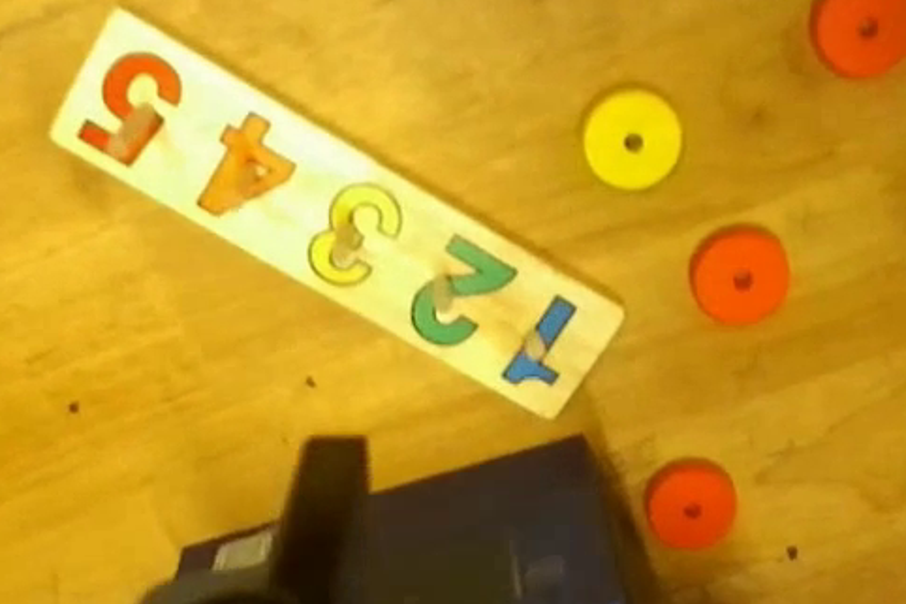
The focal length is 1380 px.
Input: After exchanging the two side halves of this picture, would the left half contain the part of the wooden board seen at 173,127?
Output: no
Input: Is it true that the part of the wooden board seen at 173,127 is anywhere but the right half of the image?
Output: yes
